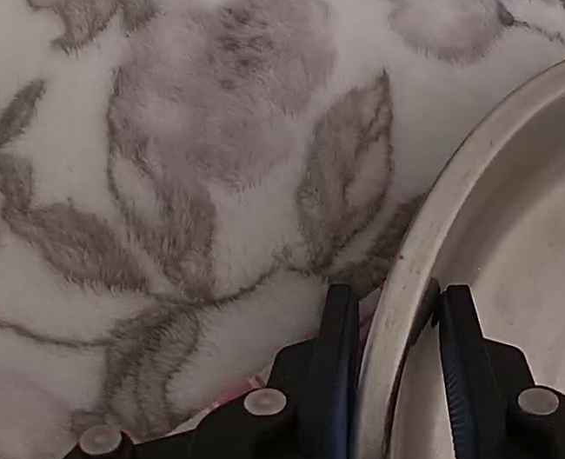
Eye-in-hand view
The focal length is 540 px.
**Check: the point at (352,75) nearer than 6.5 centimeters to camera? Write 1 for yes and 0 for no.**
0

**Work out which of the point at (11,195) and the point at (442,23) is closer to the camera.**
point at (11,195)

**Judge whether the point at (166,116) lies more than 24 centimeters away from the camera. Write 1 for yes and 0 for no.**
0

**Find the depth of the point at (353,63). In cm, please.**
14.9

**What's the distance to the point at (116,84) from the camera position? In cm, please.**
13.8

**How much distance separates the camera from the point at (163,327)? In cm, please.**
12.5

